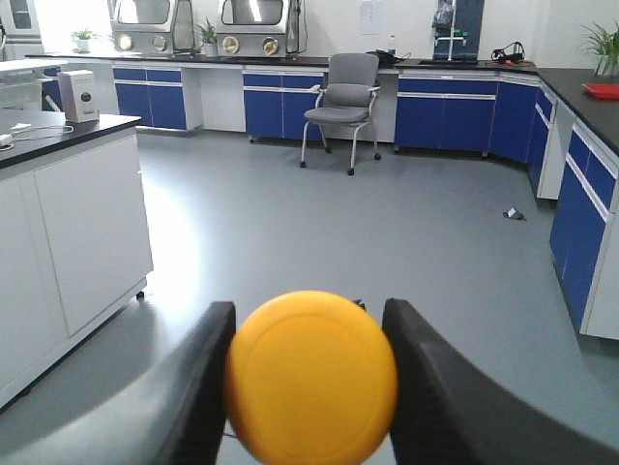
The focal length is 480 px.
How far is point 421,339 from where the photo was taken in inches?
3.77

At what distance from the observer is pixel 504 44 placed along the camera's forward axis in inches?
172.95

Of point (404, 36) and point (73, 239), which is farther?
point (404, 36)

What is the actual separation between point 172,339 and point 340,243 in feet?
3.551

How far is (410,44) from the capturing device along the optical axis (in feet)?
15.127

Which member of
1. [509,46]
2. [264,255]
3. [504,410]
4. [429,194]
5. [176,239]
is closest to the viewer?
[504,410]

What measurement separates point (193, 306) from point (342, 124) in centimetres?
214.1

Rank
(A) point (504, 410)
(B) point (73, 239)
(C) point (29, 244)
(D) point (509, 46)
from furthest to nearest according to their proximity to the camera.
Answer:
(D) point (509, 46) → (B) point (73, 239) → (C) point (29, 244) → (A) point (504, 410)

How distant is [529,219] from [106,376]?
2436mm

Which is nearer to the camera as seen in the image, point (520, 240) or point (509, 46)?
point (520, 240)

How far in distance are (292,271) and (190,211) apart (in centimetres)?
104.3

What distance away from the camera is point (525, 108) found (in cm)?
367.0

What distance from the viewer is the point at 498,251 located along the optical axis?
2.521 metres

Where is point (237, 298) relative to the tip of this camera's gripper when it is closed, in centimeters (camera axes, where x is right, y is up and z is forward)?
(-31.7, -32.9, 198.6)

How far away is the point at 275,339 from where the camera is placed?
9.6cm

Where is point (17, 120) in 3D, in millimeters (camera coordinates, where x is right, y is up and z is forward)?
(-1169, 387, 1938)

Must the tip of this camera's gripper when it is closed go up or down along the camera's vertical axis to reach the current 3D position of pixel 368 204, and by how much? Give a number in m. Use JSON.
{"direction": "up", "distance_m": 0.111}

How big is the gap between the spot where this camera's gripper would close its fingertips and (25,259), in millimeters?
1686

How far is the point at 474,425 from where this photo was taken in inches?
2.68

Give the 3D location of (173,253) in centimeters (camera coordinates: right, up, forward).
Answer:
(-71.7, -19.1, 253.3)

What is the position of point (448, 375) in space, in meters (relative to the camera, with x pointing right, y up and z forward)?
(0.024, -0.027, 0.083)

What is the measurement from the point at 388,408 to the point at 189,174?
12.594ft

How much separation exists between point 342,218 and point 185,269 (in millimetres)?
1028

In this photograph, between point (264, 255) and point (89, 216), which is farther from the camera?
point (264, 255)

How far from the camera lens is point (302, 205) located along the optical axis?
314.5 cm

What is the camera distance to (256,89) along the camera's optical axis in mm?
4483

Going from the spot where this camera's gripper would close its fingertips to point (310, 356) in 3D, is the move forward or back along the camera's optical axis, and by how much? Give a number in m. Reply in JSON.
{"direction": "back", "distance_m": 0.022}
